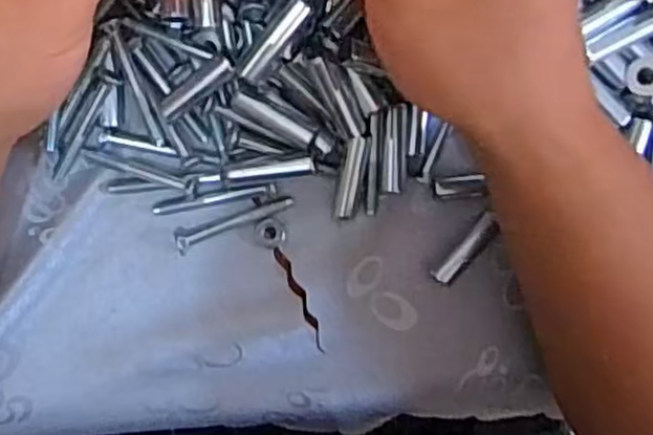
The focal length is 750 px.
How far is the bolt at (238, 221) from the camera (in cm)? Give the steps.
Edge pixels: (174, 243), (289, 196)
Real size ≈ 5.6 cm
Size in the image = √((289 - 174)² + (243 - 196)²) = 124 px
Depth = focal length × real size / size in the image = 750 × 5.6 / 124 = 33.9 cm
